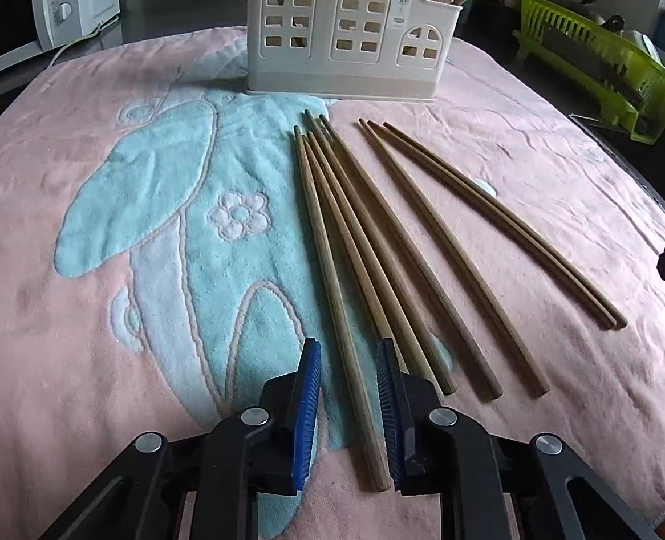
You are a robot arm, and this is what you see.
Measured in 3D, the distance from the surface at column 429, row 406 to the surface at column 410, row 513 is 6.4cm.
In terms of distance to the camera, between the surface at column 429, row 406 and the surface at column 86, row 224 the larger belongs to the surface at column 86, row 224.
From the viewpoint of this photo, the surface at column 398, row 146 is 25.6cm away.
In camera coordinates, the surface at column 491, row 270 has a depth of 18.8cm.
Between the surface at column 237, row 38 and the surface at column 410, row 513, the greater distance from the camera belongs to the surface at column 237, row 38.
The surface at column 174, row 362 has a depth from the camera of 13.8cm.
